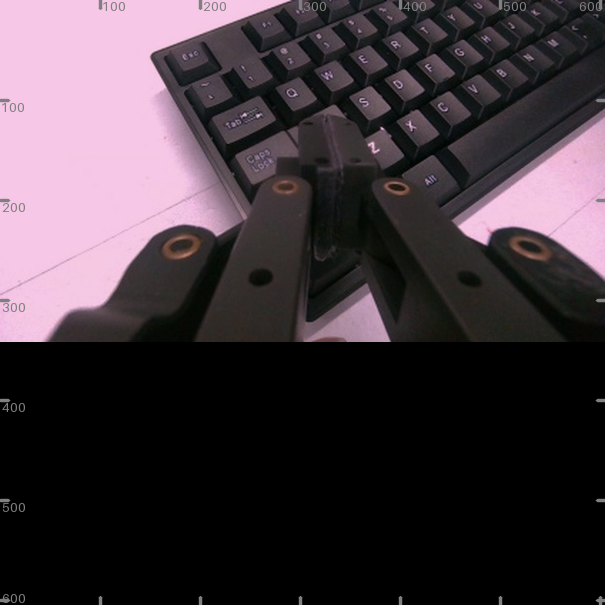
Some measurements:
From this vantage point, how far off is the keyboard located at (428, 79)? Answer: approximately 135 millimeters
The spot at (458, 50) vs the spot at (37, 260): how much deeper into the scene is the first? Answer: approximately 32 millimeters
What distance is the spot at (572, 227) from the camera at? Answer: approximately 129 millimeters
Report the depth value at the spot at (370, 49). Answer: approximately 140 millimeters
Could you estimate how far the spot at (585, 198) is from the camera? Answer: approximately 135 millimeters
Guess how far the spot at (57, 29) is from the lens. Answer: approximately 162 millimeters
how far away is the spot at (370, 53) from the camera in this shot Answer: approximately 138 millimeters
